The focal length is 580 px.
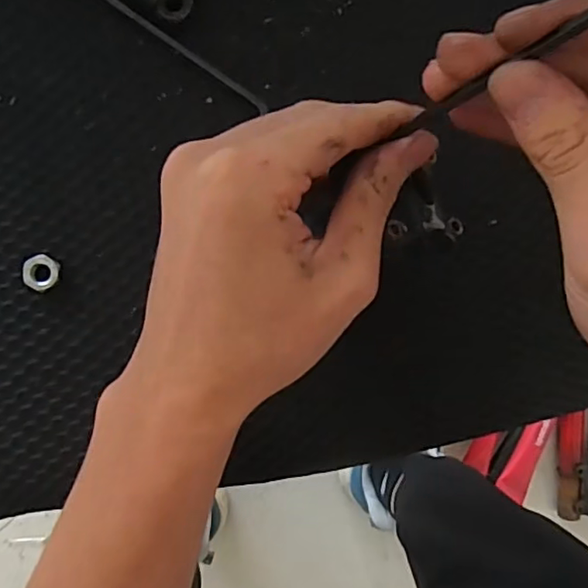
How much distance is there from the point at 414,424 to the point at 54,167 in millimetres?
229

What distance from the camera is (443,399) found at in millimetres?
317

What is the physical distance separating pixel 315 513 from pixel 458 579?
397 millimetres

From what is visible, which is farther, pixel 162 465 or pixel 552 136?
pixel 162 465

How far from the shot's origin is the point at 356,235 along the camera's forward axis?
19.6cm

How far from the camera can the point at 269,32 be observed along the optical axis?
0.971 ft

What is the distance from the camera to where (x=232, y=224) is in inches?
6.69

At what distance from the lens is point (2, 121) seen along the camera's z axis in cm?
27.7

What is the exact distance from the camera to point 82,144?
0.287m

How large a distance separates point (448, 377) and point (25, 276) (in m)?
0.223

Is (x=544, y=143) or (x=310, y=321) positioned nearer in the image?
(x=544, y=143)

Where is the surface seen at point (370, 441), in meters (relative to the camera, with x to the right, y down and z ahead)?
(0.041, 0.079, 0.312)

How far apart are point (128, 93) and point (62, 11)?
0.049 meters

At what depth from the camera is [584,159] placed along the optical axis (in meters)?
0.158

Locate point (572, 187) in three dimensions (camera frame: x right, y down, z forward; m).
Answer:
(0.076, -0.029, 0.161)

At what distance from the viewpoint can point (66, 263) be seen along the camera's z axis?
0.926ft

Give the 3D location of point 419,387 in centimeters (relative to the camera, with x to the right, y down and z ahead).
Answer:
(6.7, 5.1, 31.5)

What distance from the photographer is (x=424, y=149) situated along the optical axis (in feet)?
0.678

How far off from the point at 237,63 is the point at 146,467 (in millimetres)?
206

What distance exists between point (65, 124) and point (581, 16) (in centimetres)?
23.1

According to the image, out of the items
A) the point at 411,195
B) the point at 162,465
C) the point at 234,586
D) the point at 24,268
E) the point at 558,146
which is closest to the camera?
the point at 558,146

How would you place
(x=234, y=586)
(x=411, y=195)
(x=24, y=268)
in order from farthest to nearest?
(x=234, y=586) → (x=24, y=268) → (x=411, y=195)
